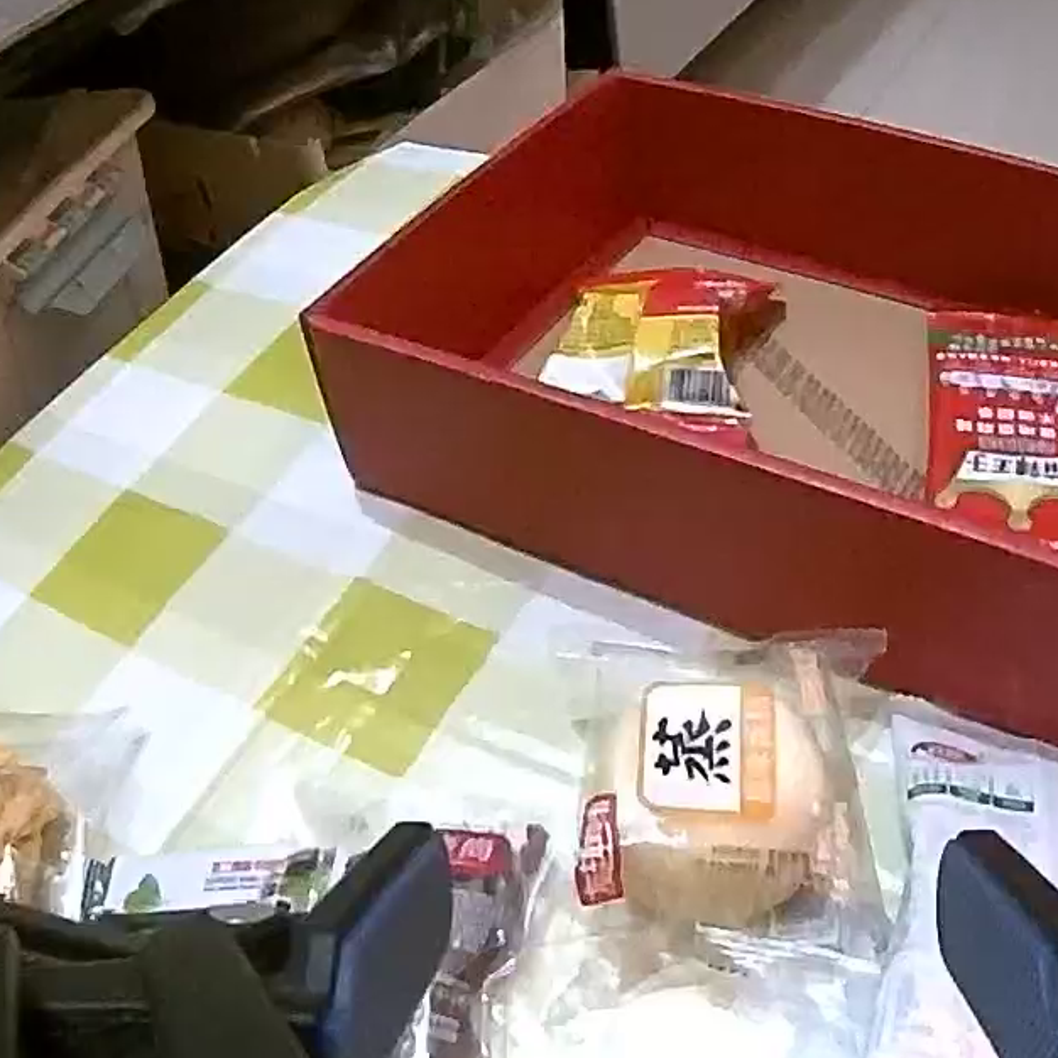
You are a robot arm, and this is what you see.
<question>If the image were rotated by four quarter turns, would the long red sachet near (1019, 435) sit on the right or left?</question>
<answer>Right</answer>
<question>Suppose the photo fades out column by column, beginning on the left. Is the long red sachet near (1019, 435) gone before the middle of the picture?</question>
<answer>No</answer>
